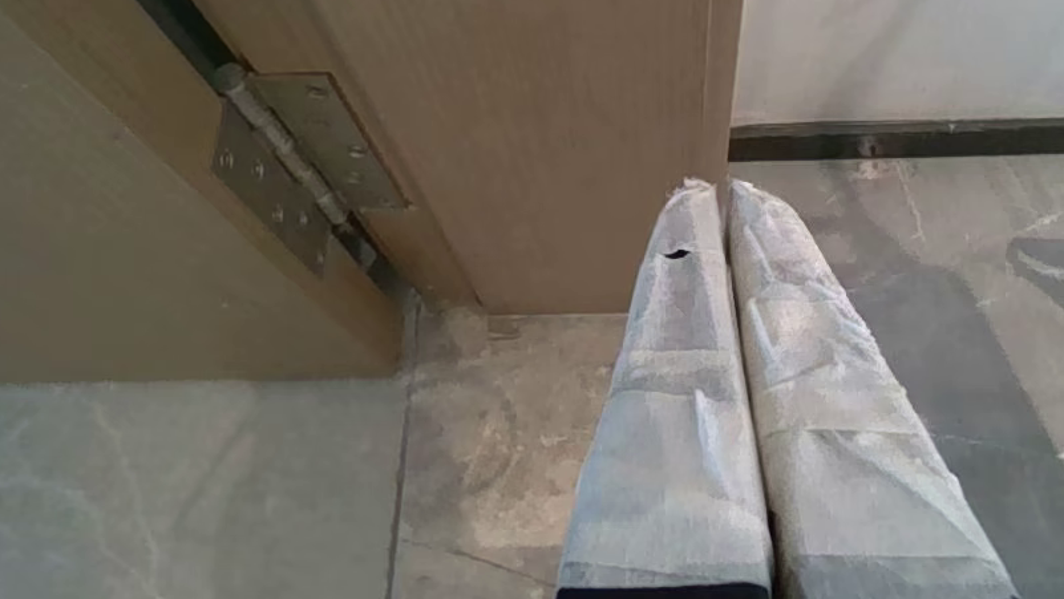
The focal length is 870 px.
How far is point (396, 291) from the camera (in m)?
0.730
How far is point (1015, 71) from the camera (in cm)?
70.0
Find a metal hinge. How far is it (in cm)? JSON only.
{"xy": [299, 168], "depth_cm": 51.9}
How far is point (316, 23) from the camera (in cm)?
40.1
